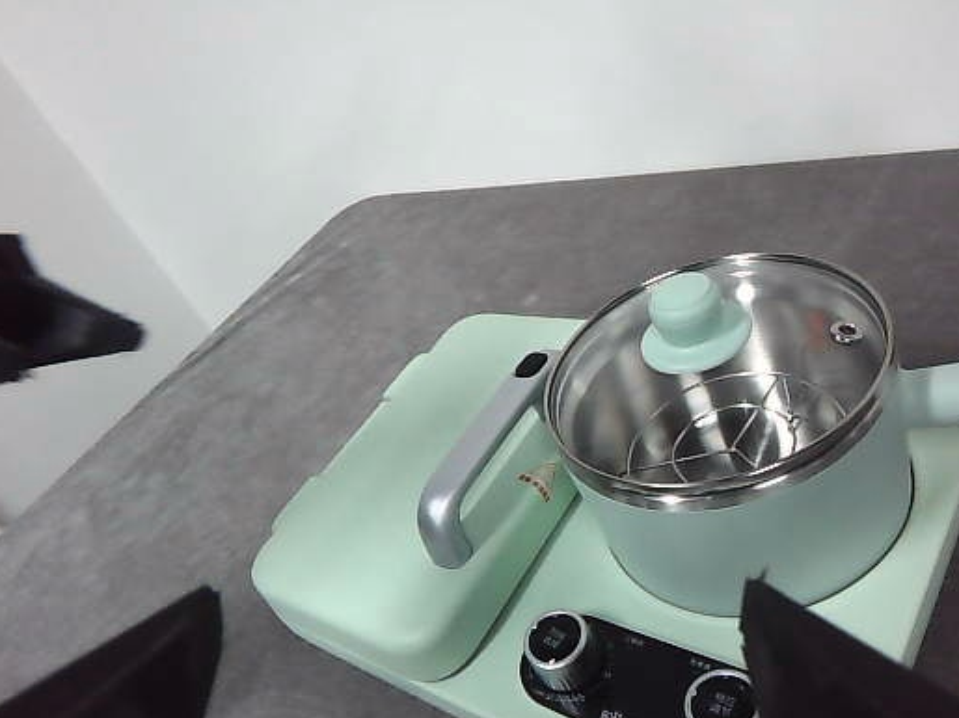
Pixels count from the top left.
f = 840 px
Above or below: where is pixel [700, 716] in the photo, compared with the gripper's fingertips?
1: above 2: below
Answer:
2
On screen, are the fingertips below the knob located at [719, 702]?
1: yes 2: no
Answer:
2
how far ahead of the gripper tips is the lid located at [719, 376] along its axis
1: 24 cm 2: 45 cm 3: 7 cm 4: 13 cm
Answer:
1
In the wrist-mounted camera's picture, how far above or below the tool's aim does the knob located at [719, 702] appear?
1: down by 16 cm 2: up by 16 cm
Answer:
1
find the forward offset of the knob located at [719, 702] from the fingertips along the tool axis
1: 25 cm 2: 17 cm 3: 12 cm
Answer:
2
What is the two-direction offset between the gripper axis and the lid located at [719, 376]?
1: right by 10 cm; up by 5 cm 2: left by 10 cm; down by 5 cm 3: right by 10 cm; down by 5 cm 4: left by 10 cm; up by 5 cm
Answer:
3
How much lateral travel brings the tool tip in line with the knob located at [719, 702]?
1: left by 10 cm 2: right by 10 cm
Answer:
2
